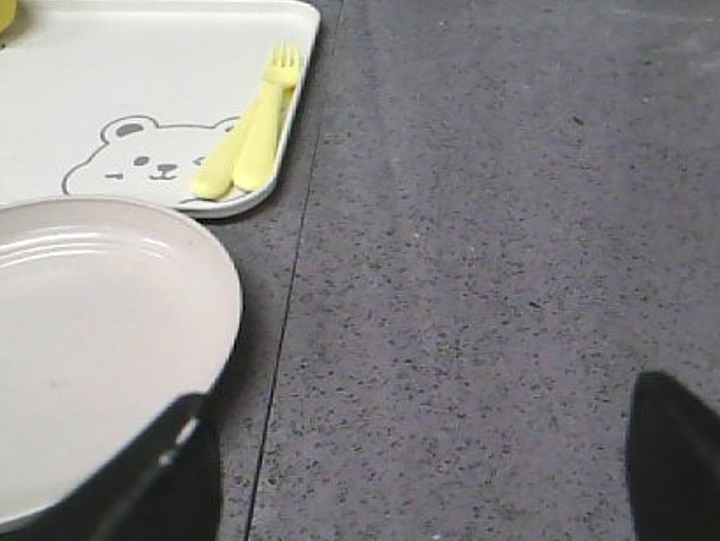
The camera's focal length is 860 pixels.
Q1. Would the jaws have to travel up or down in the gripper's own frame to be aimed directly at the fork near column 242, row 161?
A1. down

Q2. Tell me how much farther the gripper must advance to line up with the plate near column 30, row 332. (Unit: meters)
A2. 0.275

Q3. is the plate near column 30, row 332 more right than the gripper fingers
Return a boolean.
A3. False

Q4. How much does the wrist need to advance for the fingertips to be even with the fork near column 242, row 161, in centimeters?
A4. 39.4

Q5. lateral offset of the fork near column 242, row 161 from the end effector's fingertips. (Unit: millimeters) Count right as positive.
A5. -109

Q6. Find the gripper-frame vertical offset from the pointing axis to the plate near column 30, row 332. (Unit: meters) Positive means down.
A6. 0.132

